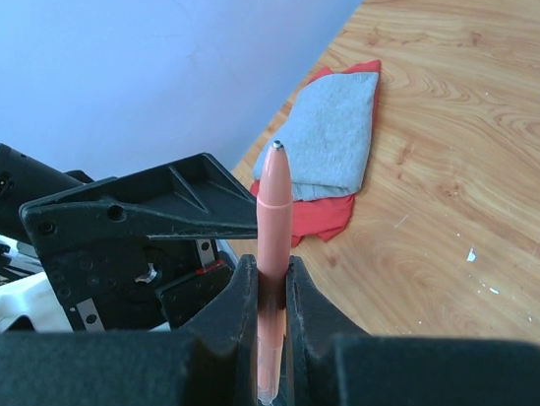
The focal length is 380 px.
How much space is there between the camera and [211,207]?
193 mm

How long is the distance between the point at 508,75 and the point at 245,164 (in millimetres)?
460

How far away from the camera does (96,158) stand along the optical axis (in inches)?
28.23

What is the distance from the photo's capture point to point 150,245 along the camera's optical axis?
23.2 centimetres

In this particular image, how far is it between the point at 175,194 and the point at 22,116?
569 millimetres

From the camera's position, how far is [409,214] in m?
0.46

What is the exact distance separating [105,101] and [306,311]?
689 mm

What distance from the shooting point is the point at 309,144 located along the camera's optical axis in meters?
0.57

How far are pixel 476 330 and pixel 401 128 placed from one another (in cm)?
28.2

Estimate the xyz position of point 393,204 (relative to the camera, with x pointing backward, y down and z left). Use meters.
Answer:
(-0.479, 0.002, -0.156)

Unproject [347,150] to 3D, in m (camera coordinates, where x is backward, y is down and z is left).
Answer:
(-0.533, -0.073, -0.108)

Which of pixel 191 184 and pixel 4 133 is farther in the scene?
pixel 4 133

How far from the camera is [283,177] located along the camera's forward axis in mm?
105

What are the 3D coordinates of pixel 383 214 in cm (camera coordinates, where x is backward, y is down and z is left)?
(-48.4, 1.5, -14.4)

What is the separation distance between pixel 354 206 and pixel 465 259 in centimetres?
16.7

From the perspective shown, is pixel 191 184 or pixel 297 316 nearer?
pixel 297 316

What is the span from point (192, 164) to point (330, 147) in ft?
1.18

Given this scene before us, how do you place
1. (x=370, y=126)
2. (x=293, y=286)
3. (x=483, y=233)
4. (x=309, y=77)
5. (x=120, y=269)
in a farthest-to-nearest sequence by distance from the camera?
(x=309, y=77) > (x=370, y=126) > (x=483, y=233) > (x=120, y=269) > (x=293, y=286)

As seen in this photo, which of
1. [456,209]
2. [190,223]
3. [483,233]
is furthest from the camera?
[456,209]

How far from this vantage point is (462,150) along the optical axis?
447mm

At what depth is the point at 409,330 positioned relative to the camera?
15.59 inches

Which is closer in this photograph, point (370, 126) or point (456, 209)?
point (456, 209)

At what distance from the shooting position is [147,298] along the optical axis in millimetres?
241
